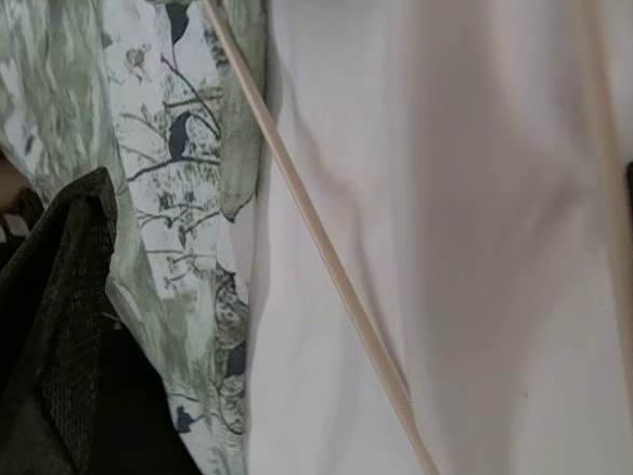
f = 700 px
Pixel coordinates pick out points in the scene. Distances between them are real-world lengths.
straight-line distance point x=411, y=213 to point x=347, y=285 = 3.8 centimetres.
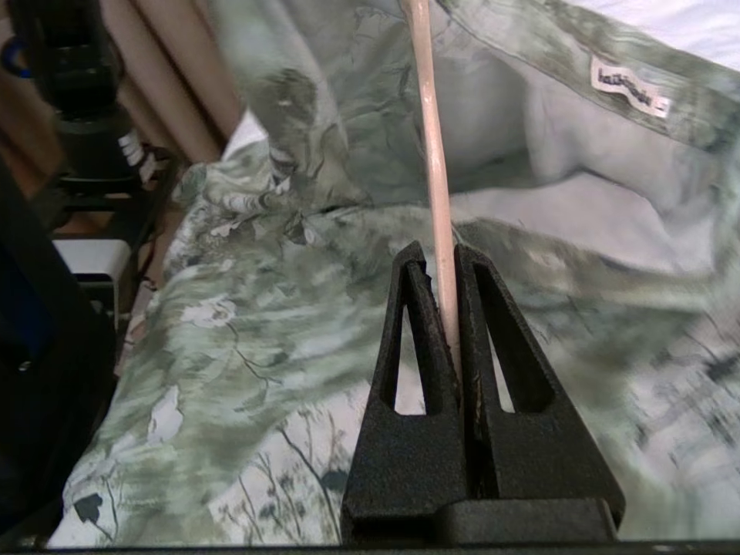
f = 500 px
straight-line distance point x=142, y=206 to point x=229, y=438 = 44.0 centimetres.
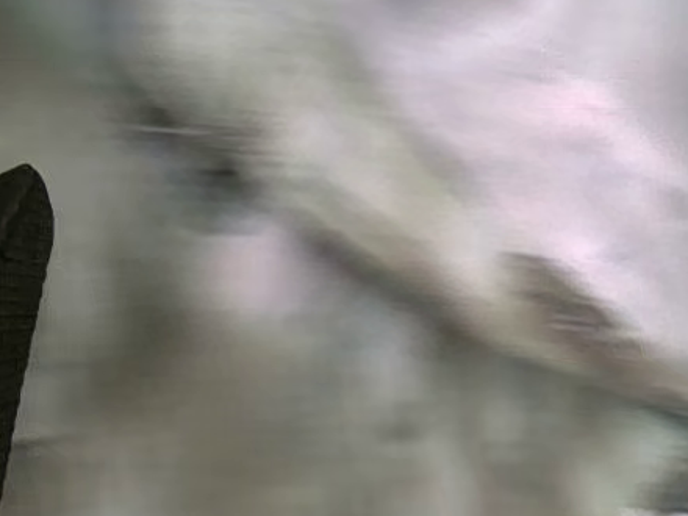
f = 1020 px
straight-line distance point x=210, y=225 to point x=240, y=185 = 0.8 centimetres.
